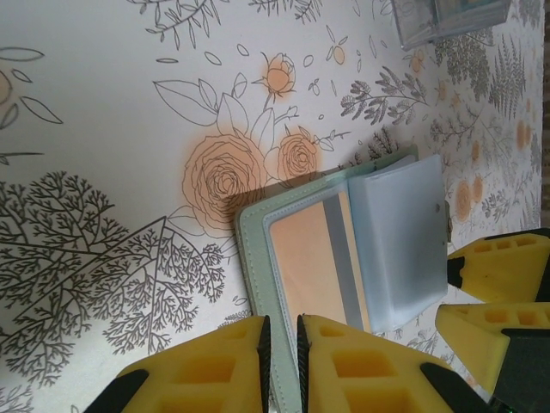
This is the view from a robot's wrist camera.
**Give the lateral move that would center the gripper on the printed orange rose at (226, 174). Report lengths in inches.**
left: 0.9in

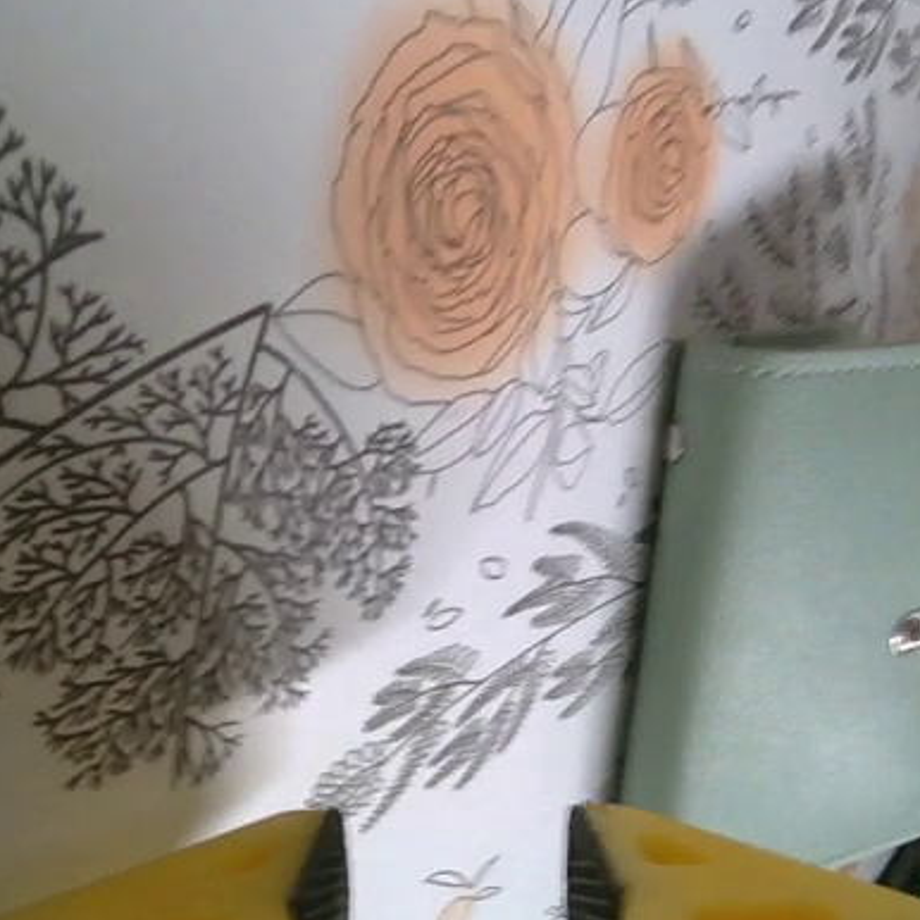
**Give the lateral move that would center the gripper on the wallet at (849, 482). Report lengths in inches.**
right: 2.5in

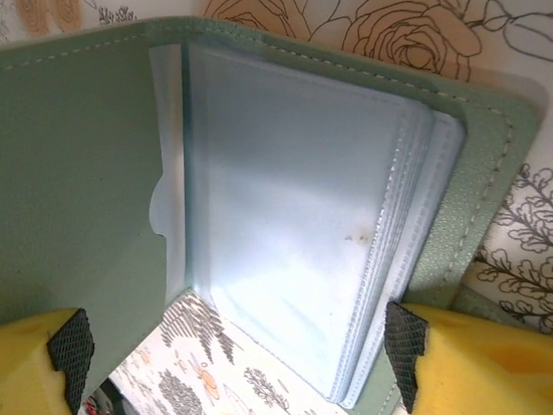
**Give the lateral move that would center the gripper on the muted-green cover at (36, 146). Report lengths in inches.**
left: 1.6in

